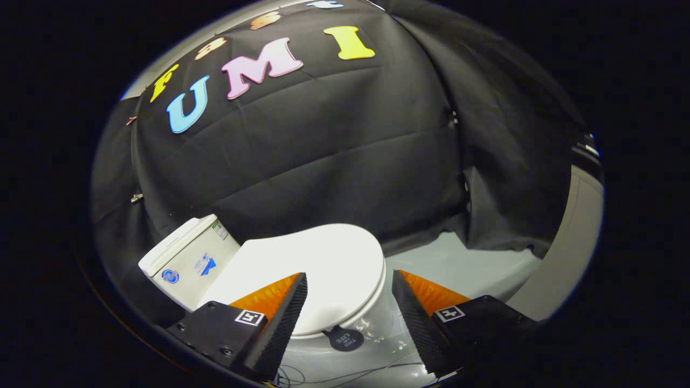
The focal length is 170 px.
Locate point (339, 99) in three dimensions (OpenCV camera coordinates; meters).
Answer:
(-0.043, -0.450, 0.599)

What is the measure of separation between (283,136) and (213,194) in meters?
0.520

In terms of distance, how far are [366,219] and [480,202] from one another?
606 mm

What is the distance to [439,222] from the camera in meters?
0.940

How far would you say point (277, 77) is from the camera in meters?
0.508

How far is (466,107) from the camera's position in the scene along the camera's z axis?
52.2cm

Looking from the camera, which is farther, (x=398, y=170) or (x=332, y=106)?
(x=398, y=170)

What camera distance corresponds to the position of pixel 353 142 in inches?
27.01

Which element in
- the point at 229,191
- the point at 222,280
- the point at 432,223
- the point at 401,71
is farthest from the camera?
the point at 432,223

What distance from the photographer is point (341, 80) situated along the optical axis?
1.821ft

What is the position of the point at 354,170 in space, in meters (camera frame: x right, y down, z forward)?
(0.021, -0.129, 0.737)

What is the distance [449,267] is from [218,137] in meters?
1.401

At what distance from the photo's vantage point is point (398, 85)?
58.0cm

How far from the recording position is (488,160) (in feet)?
1.857

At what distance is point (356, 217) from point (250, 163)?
0.572 meters

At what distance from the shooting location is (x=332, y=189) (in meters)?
0.760

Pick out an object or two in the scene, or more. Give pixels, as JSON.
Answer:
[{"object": "closed toilet lid", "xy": [318, 269]}]

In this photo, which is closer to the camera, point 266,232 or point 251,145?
point 251,145
